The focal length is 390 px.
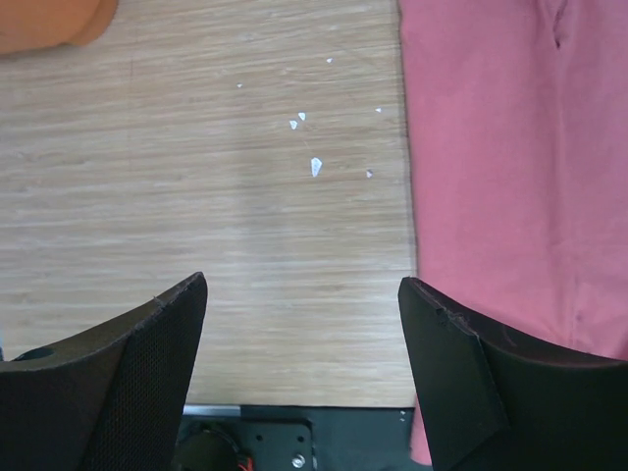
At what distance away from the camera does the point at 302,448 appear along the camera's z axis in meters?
0.363

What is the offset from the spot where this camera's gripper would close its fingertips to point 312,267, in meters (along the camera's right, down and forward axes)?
(0.001, 0.009, 0.199)

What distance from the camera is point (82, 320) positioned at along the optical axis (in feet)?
1.266

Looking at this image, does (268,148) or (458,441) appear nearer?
(458,441)

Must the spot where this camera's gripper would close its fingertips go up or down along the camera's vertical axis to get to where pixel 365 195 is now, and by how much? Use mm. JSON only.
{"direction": "up", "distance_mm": 55}

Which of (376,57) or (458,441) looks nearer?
(458,441)

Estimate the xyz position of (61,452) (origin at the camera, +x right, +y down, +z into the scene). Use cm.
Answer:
(-4.2, 3.6, 6.4)

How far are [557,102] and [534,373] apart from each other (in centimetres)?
31.3

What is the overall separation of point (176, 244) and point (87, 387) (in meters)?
0.311

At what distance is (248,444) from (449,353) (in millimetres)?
335

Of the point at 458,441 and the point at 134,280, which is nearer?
the point at 458,441

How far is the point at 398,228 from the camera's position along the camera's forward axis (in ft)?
1.096

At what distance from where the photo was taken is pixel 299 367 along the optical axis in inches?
14.22

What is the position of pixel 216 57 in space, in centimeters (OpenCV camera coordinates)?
(-8.7, -15.9, 33.8)

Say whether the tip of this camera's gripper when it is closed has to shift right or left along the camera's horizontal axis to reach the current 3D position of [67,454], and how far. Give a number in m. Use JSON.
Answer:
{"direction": "left", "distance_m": 0.039}

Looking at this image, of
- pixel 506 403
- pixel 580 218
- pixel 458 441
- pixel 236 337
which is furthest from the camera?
pixel 236 337

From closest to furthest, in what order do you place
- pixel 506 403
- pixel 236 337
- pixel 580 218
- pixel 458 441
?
1. pixel 506 403
2. pixel 458 441
3. pixel 580 218
4. pixel 236 337

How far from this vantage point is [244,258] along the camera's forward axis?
0.356 meters

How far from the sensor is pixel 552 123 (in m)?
0.304

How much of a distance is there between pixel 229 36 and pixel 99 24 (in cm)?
11.7

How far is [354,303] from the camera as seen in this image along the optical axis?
13.66 inches

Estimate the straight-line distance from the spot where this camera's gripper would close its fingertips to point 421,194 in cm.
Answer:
20.8

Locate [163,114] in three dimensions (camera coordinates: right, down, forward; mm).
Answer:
(-139, -113, 351)

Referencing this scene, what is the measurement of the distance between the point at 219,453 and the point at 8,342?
257 millimetres

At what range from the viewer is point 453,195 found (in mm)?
323

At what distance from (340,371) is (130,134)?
29.4cm

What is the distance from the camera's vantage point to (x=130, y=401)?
8.3cm
